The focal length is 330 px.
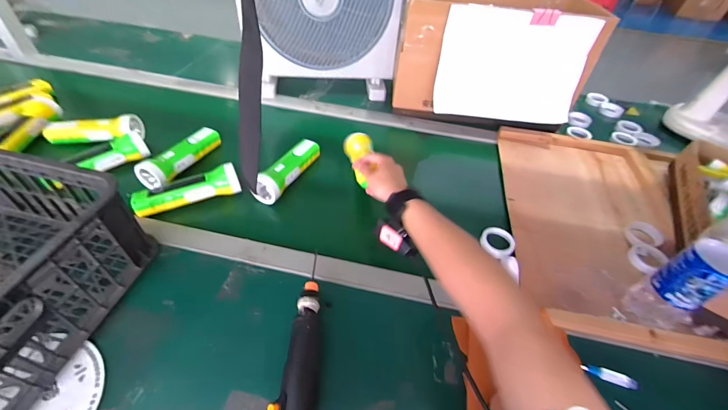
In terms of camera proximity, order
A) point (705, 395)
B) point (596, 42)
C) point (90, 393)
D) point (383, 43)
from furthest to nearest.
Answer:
point (383, 43) > point (596, 42) > point (705, 395) > point (90, 393)

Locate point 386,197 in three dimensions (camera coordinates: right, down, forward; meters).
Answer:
(0.032, -0.011, 0.467)

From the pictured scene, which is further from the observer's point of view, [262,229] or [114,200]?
[262,229]

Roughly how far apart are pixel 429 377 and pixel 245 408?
0.221m

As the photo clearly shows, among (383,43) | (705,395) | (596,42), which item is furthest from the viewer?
(383,43)

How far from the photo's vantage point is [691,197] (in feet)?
2.002

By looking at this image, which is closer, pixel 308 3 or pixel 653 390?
pixel 653 390

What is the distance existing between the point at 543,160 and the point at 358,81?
20.56 inches

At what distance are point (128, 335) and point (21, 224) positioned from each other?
29.9cm

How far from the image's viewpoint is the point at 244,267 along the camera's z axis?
0.508 meters

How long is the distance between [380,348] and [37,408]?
387 millimetres

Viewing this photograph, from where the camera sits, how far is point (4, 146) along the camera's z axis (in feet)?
2.089

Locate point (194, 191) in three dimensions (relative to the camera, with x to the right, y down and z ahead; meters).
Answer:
(-0.296, -0.023, 0.579)

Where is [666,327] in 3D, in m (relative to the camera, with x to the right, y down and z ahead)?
(0.441, 0.179, 0.483)

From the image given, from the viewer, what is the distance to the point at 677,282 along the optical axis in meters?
0.430

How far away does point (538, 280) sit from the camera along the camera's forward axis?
0.560 metres

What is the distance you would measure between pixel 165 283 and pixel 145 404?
154 mm

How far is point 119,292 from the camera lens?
456 millimetres

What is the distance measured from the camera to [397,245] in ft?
1.552

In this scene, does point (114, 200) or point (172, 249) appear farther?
point (172, 249)

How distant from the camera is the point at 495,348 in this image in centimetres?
31.5

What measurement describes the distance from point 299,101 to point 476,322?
704mm

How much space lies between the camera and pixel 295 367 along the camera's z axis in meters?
0.382
